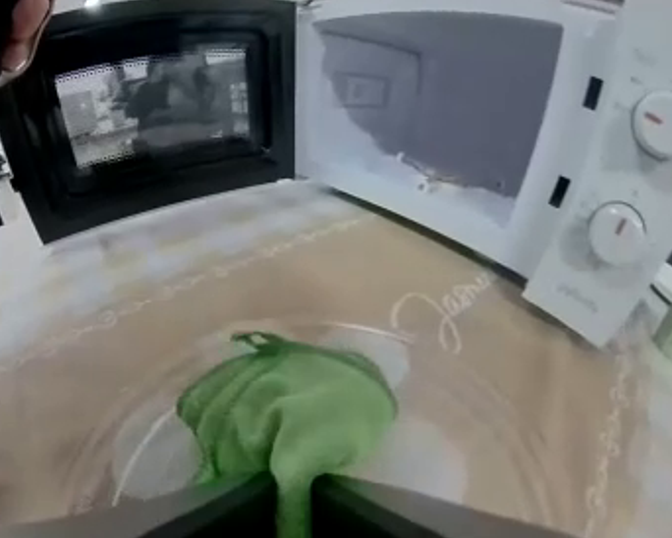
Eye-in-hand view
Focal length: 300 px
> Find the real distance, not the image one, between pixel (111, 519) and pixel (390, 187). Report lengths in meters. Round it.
0.38 m
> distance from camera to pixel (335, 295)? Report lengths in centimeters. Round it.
24 cm
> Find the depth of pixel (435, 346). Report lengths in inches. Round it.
8 in
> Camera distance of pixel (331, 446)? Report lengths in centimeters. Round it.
10 cm
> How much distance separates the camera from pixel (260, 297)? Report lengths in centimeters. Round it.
23 cm
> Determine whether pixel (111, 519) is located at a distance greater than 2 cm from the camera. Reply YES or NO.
YES
